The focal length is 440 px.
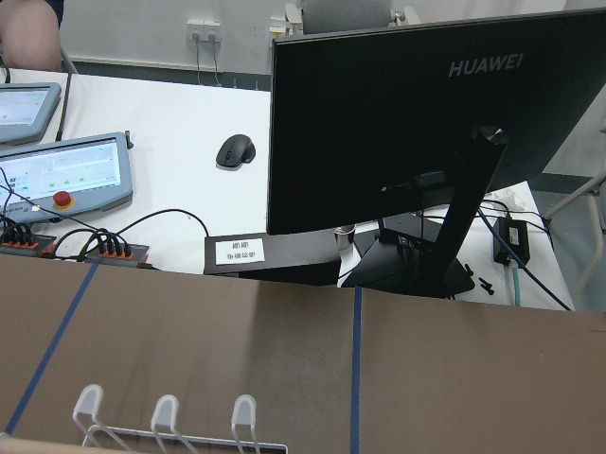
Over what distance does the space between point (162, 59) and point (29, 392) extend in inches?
91.02

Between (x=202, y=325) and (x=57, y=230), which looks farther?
(x=57, y=230)

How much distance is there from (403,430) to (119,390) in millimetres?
351

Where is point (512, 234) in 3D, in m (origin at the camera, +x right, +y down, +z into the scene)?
(0.401, 0.016, 0.842)

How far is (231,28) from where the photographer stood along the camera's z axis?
2.32 m

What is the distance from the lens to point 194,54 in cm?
244.5

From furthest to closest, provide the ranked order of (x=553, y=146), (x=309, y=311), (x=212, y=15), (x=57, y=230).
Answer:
1. (x=212, y=15)
2. (x=57, y=230)
3. (x=553, y=146)
4. (x=309, y=311)

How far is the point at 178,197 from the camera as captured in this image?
914 millimetres

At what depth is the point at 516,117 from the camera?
2.076 feet

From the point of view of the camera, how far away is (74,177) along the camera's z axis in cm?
89.2

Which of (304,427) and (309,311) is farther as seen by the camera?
(309,311)

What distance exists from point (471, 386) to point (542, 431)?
9.3 cm

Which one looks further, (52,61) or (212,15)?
(212,15)

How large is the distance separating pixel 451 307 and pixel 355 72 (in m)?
0.37

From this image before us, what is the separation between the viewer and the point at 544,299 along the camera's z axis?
30.99 inches

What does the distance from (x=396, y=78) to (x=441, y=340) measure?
1.164 feet

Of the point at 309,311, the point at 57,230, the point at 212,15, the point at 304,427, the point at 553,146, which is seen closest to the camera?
the point at 304,427

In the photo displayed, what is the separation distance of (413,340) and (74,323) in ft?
1.53

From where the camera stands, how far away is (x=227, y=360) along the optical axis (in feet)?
1.88

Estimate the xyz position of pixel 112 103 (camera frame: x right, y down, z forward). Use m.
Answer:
(-0.493, -0.314, 1.124)

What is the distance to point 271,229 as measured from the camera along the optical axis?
2.189 feet

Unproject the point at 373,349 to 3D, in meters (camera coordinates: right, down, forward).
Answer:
(0.094, 0.168, 0.593)

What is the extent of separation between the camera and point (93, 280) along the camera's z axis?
0.64 meters
